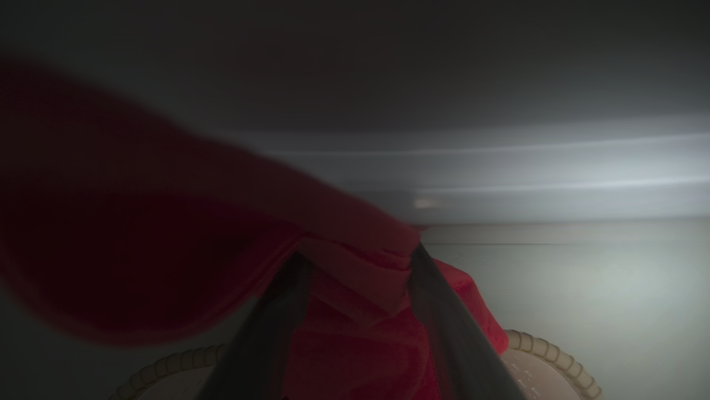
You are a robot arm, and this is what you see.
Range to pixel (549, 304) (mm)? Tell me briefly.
Around 278mm.
